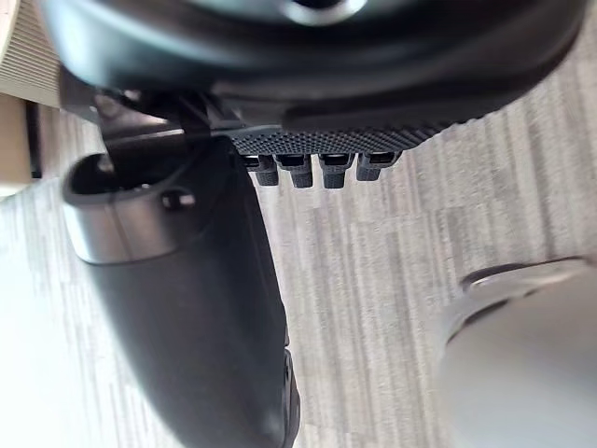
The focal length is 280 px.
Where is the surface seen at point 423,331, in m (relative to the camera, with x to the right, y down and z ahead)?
(0.235, 0.210, 0.568)

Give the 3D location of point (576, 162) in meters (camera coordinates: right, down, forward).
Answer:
(0.453, -0.108, 0.467)

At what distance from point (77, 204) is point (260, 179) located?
86 millimetres

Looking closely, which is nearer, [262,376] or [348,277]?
[262,376]

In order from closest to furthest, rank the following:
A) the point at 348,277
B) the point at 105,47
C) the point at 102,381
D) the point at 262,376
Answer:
1. the point at 105,47
2. the point at 262,376
3. the point at 348,277
4. the point at 102,381

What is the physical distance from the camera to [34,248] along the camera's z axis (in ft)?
3.75

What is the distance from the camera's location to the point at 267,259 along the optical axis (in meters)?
0.07

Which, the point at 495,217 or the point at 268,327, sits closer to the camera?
the point at 268,327

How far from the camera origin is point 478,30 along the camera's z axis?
0.04m

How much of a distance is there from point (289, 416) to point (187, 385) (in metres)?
0.04

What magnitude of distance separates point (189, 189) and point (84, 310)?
1.29 m

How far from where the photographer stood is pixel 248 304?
0.06 m

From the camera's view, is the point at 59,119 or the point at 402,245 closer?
the point at 402,245

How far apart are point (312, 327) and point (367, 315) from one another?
139 mm

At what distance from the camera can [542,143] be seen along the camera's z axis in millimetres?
484

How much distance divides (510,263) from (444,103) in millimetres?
559

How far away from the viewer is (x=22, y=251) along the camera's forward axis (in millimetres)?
1184

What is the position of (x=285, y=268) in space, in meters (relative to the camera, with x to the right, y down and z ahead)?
(-0.050, 0.100, 0.688)

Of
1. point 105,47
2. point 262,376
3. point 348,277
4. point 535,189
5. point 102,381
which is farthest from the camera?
point 102,381

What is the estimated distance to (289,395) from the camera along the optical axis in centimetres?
8.4

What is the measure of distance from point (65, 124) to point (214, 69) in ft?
4.51

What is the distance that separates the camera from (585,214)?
1.517ft

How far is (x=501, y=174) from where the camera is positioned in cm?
50.7
